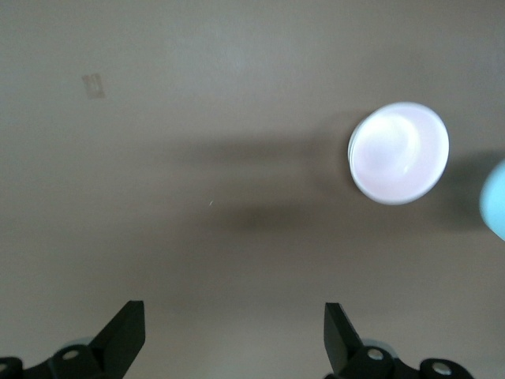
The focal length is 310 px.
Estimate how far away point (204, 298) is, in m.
0.477
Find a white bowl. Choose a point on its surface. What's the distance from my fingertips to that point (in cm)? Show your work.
Where the fingertips would meet: at (235, 308), depth ≈ 16.4 cm
White bowl: at (398, 146), depth ≈ 41.1 cm
Forward = object depth − fingertip depth = 41.1 − 16.4 = 24.7 cm
Right of the fingertips ≈ 20.4 cm
Down from the fingertips ≈ -12.5 cm
Total distance = √(forward² + right² + down²) = √(24.7² + 20.4² + (-12.5)²) = 34.4 cm
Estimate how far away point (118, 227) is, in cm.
43.8
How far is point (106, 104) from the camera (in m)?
0.387
